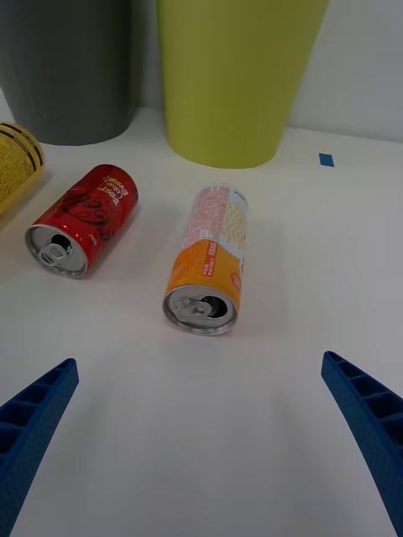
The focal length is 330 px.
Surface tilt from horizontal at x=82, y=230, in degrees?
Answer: 46°
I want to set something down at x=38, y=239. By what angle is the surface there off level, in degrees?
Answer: 89°
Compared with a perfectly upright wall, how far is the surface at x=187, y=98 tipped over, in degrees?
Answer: 7°
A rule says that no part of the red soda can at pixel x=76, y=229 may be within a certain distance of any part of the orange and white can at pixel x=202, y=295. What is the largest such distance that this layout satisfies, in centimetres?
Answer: 6.0 cm
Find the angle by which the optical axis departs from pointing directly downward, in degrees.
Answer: 45°
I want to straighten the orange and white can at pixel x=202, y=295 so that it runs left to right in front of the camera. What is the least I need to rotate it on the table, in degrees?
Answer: 82°
